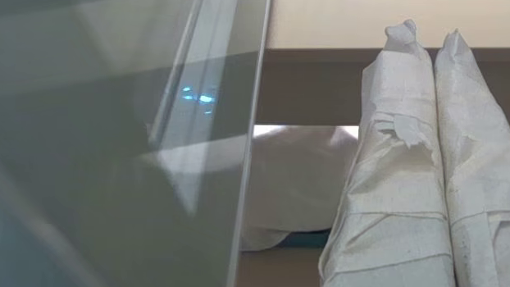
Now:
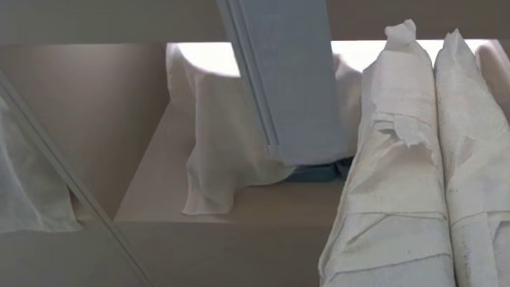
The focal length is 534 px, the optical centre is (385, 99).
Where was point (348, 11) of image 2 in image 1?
[344, 93]
